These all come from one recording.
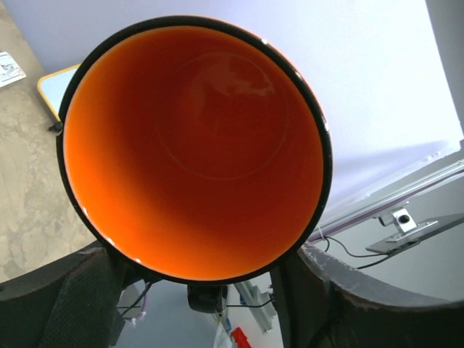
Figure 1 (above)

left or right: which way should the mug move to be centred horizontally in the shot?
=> right
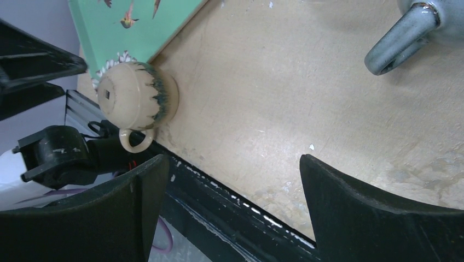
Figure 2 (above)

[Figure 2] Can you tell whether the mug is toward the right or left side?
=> left
